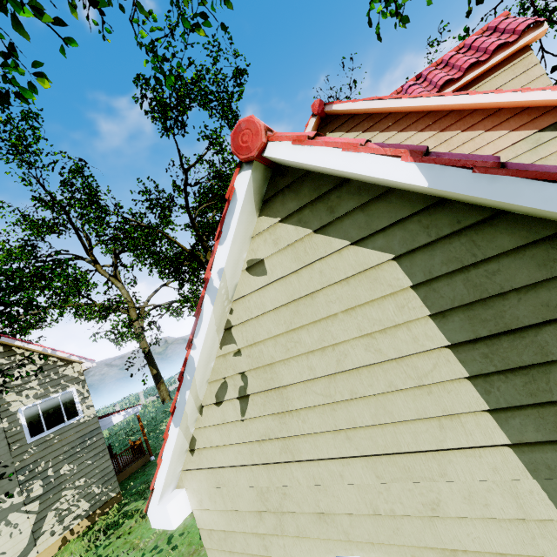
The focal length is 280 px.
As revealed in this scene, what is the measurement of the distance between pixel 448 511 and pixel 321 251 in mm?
2268

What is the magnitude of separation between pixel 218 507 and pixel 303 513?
1.23m

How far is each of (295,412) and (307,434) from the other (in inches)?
9.1

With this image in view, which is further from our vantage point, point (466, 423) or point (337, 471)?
point (337, 471)

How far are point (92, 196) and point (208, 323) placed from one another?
1999 centimetres

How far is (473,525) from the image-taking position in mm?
2086

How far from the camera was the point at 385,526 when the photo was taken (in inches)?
95.2

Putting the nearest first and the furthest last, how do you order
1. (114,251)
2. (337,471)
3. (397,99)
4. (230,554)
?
1. (337,471)
2. (230,554)
3. (397,99)
4. (114,251)

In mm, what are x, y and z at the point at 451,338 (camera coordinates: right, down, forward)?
(1271, 439, 2049)

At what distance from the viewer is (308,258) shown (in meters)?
2.54

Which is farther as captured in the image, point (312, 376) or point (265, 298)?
point (265, 298)

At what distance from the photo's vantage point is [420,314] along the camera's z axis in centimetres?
213

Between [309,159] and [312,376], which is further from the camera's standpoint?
[312,376]

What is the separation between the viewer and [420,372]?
218cm

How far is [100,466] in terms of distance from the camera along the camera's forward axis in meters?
12.4

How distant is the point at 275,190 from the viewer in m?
2.64

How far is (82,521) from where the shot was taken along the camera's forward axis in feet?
37.0

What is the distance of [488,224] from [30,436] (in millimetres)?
16003

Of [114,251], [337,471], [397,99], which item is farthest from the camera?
[114,251]

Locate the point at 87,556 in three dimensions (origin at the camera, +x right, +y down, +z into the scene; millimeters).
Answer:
(-6420, 9345, 9359)

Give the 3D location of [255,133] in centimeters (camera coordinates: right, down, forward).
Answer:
(-19, -119, 228)

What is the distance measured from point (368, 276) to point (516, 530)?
6.71ft

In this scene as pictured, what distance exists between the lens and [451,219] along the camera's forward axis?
6.49 feet
